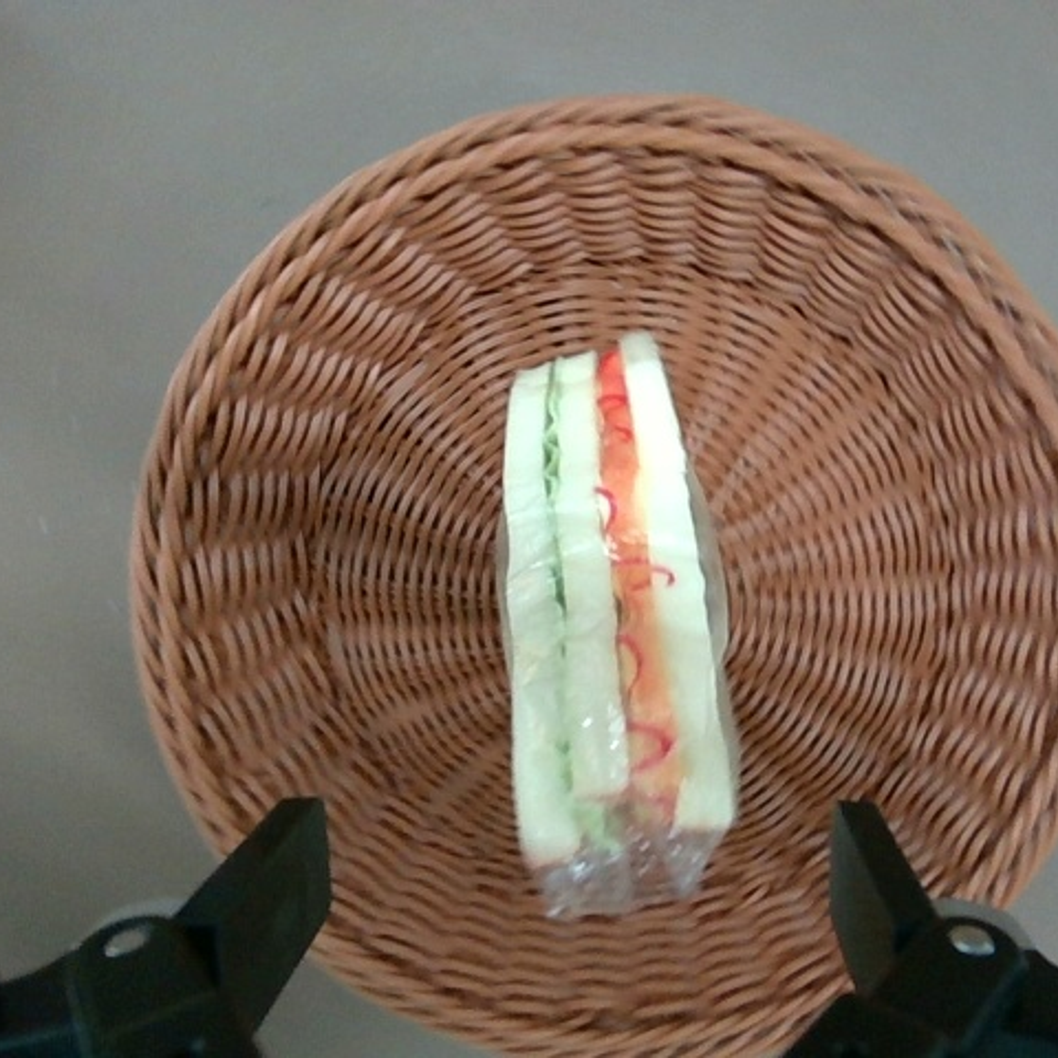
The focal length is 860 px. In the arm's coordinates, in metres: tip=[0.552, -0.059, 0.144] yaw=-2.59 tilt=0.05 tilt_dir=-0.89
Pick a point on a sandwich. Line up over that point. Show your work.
Sandwich: pixel (611, 622)
Going straight down, the gripper lands at: (592, 778)
Gap right in the picture ≈ 0.003 m
Gap up in the picture ≈ 0.028 m
Picture right, in the arm's axes = (cos(yaw), sin(yaw)) = (cos(-2.59), sin(-2.59)) = (-0.852, -0.524)
Picture up, in the arm's axes = (-sin(yaw), cos(yaw)) = (0.524, -0.852)
Move = gap right · picture right + gap up · picture up = 0.003 · (-0.852, -0.524) + 0.028 · (0.524, -0.852) = (0.012, -0.025) m
New position = tip + move = (0.552, -0.059) + (0.012, -0.025) = (0.564, -0.084) m
Length of the move = √(0.012² + (-0.025)²) = 0.028 m
Lined up already (within 0.02 m)? 0.028 ≥ 0.02, so no
